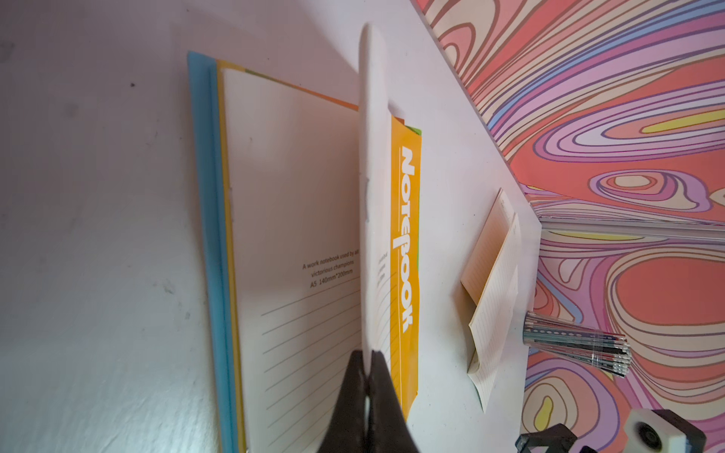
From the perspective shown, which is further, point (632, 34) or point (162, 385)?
point (632, 34)

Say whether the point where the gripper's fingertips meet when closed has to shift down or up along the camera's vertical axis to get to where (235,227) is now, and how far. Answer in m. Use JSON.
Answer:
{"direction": "up", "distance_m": 0.049}

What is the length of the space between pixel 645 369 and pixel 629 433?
55.5 centimetres

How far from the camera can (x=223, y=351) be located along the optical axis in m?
0.122

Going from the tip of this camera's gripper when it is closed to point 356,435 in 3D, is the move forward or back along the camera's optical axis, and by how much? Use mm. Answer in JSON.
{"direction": "back", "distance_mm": 35}

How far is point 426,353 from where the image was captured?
0.280m

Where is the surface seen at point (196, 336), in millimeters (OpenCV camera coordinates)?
(-78, 50, 118)

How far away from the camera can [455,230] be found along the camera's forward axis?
31.7 cm

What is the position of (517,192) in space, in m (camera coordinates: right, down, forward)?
(0.321, -0.060, 0.530)

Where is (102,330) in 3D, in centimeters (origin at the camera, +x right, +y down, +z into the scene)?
(-9.8, 3.8, 9.5)

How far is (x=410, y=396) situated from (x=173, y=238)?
193mm

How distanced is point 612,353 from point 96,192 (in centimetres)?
80.9

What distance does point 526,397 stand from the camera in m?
0.744

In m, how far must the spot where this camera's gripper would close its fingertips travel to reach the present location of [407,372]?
0.113

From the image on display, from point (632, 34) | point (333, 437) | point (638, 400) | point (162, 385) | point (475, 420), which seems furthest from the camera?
point (638, 400)

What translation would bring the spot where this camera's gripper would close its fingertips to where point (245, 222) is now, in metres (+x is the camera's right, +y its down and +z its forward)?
(-0.050, -0.051, 0.011)

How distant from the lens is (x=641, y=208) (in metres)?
0.607

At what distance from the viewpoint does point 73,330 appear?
3.53 inches

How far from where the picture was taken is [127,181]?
0.321ft

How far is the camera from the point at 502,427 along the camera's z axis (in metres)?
0.543

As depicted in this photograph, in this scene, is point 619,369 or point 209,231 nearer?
point 209,231

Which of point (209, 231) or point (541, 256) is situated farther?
point (541, 256)

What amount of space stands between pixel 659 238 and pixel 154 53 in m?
1.014

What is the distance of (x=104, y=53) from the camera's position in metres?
0.092

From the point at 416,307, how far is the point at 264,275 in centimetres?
13.5

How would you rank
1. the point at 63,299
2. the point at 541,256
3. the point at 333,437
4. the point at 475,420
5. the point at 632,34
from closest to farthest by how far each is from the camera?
the point at 333,437
the point at 63,299
the point at 632,34
the point at 475,420
the point at 541,256

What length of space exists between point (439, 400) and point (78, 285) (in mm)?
346
